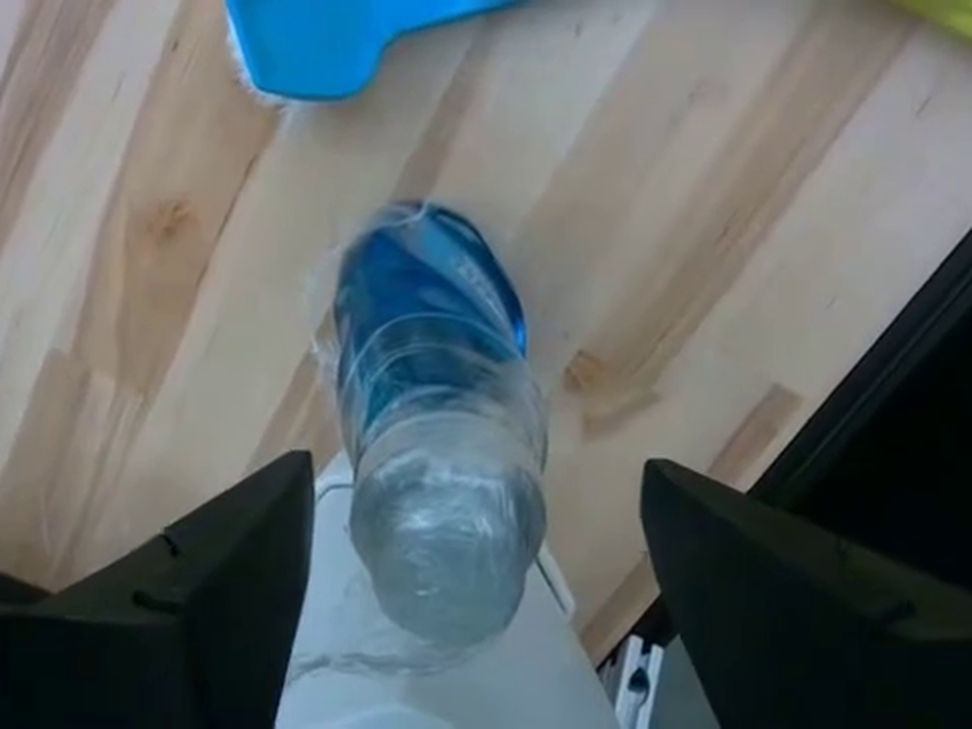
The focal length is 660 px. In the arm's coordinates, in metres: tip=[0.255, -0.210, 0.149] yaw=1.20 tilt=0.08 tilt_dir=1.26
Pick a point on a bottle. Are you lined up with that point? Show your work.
Bottle: at (436, 438)
Going straight down, the gripper lands at: (487, 482)
Gap right in the picture ≈ -0.009 m
Gap up in the picture ≈ 0.012 m
Picture right, in the arm's axes = (cos(yaw), sin(yaw)) = (cos(1.20), sin(1.20)) = (0.362, 0.932)
Picture up, in the arm's axes = (-sin(yaw), cos(yaw)) = (-0.932, 0.362)
Move = gap right * picture right + gap up * picture up = -0.009 * (0.362, 0.932) + 0.012 * (-0.932, 0.362) = (-0.014, -0.004) m
Target = tip + move = (0.255, -0.210) + (-0.014, -0.004) = (0.241, -0.214) m
Distance to move = sqrt((-0.014)^2 + (-0.004)^2) = 0.015 m
Lined up (within 0.02 m)? 0.015 < 0.02, so yes
